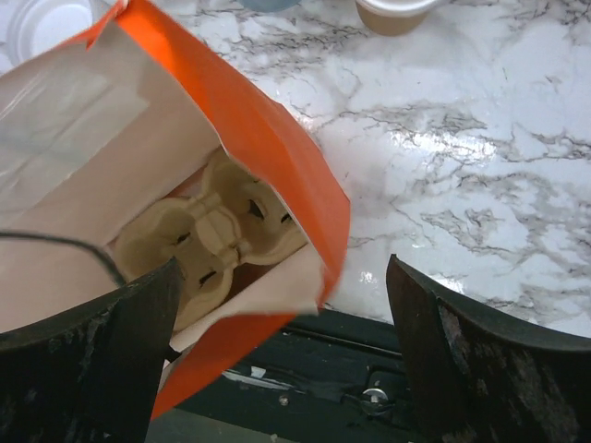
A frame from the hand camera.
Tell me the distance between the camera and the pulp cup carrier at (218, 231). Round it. about 31 cm
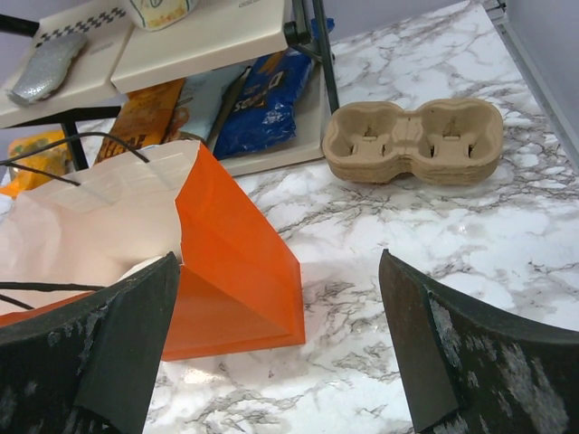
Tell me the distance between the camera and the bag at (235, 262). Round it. about 31 cm
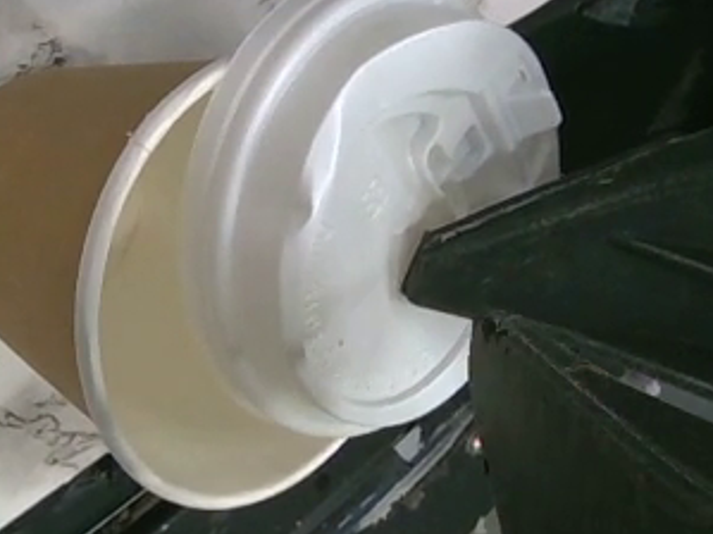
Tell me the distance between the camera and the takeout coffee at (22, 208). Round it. about 17 cm
